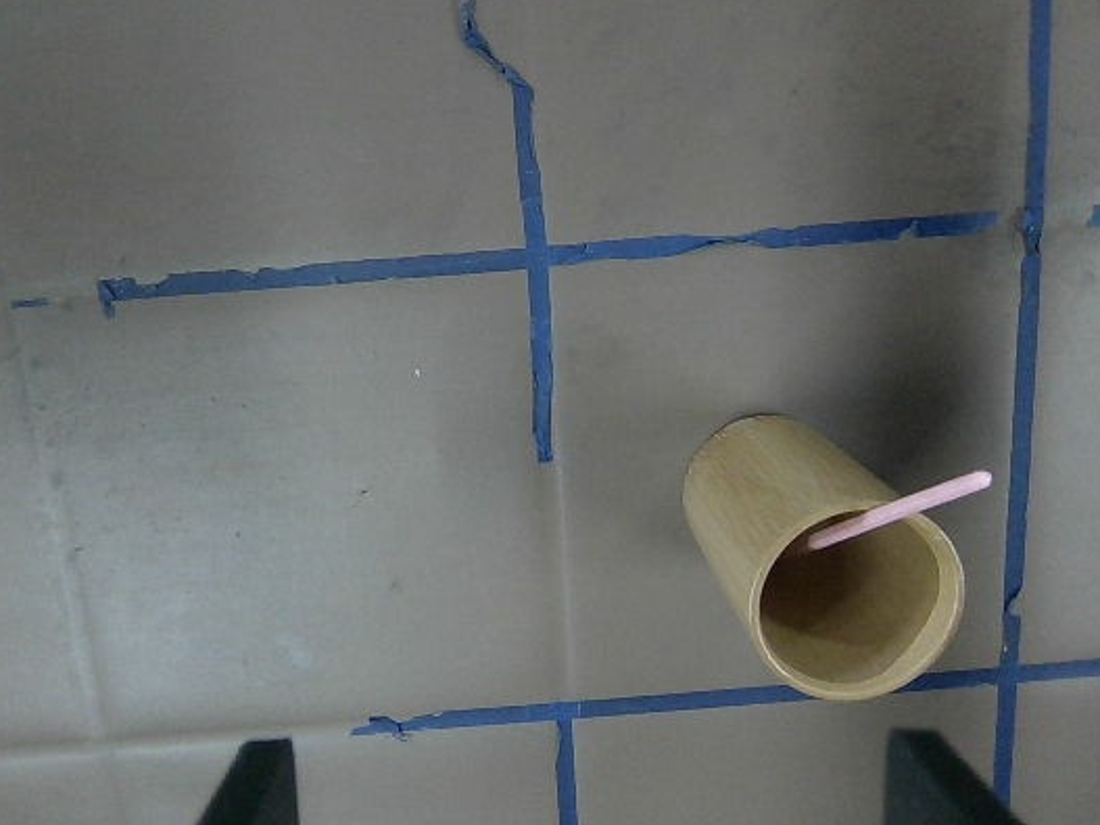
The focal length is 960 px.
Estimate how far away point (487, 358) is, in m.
0.467
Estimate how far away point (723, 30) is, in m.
0.435
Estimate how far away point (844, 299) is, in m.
0.464
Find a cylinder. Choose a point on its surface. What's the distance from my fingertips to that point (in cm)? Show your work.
Where the fingertips would meet: pixel (587, 763), depth ≈ 16.0 cm
Cylinder: pixel (854, 617), depth ≈ 41.7 cm
Ahead = object depth − fingertip depth = 41.7 − 16.0 = 25.7 cm
Right of the fingertips ≈ 13.3 cm
Down from the fingertips ≈ 3.4 cm
Distance = √(ahead² + right² + down²) = √(25.7² + 13.3² + 3.4²) = 29.1 cm
